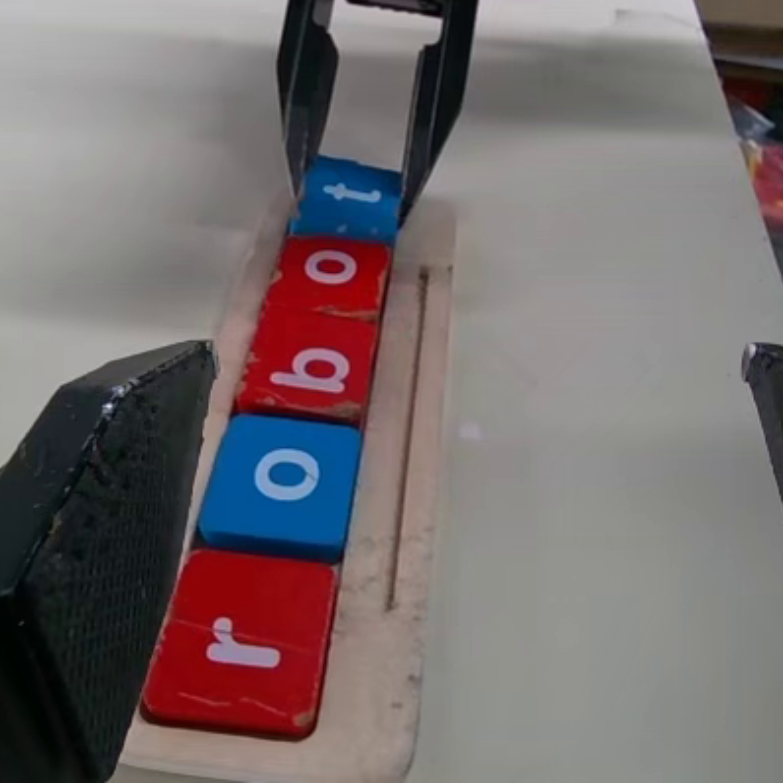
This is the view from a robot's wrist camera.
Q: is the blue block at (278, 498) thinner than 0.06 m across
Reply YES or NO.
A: YES.
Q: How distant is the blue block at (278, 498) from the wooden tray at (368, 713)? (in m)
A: 0.047 m.
